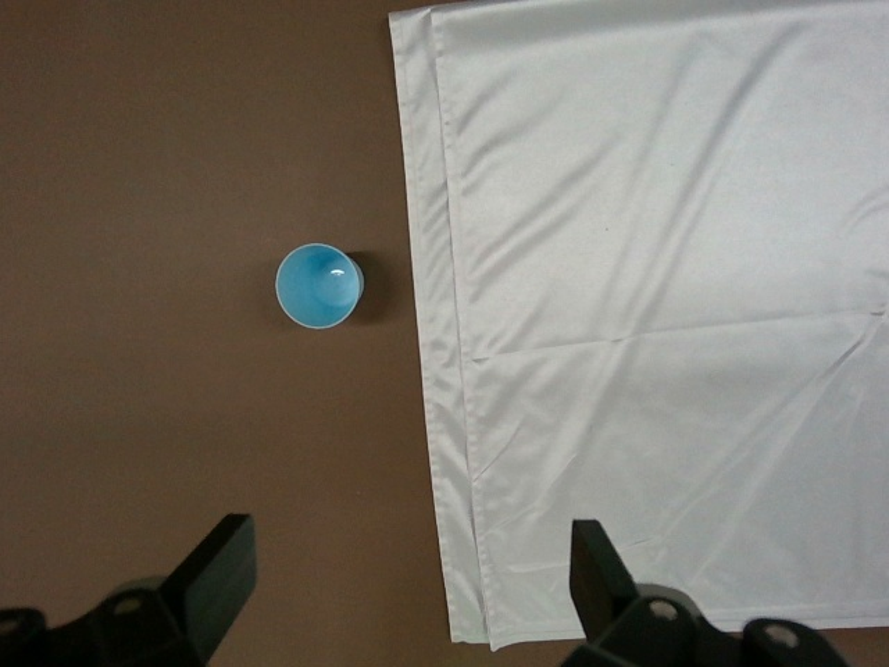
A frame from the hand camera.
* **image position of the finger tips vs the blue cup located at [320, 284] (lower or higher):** Lower
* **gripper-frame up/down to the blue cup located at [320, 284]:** Up 3.3 inches
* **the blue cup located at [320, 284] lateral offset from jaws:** Left 4.9 inches
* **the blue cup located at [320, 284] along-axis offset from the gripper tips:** 16.1 inches
